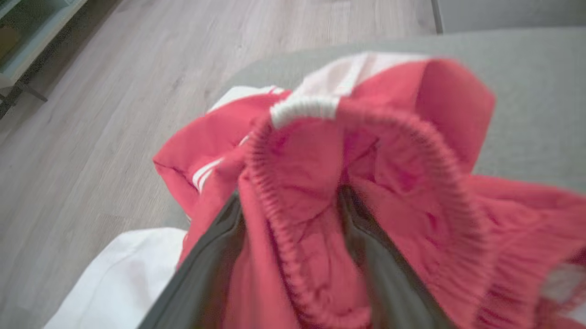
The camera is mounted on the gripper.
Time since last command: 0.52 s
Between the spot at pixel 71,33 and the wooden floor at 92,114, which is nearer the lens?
The wooden floor at 92,114.
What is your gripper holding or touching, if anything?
My gripper's fingers appear to be against the red fabric, but I can't tell whether they are gripping it.
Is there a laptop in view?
No, there isn't.
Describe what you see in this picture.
A crumpled red and white piece of fabric lies on a grey surface, with a pale wood-look floor beyond it and two dark, blurry gripper fingers in front.
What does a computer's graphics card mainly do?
It mainly processes and renders images to be shown on a display.
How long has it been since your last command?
It has been 0.52 s since my last command.
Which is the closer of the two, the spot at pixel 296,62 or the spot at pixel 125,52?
The spot at pixel 296,62.
